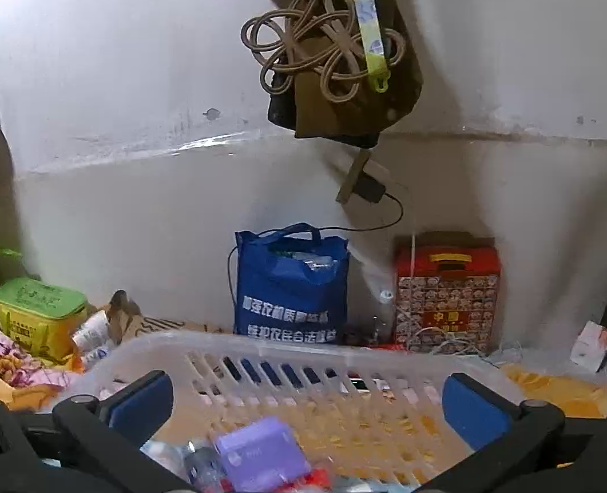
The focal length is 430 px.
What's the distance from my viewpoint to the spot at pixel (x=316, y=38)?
About 70.3 cm.
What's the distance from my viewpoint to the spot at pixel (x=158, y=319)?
About 112.6 cm.
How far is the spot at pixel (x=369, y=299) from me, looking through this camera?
About 107.9 cm.
